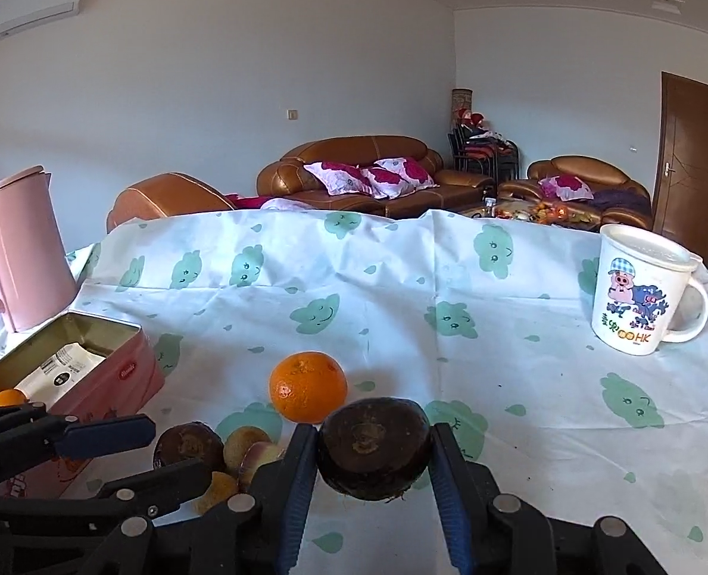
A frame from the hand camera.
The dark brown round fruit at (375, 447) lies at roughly 0.3 ft from the camera.
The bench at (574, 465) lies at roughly 0.5 ft from the camera.
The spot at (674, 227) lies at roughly 9.1 ft from the camera.
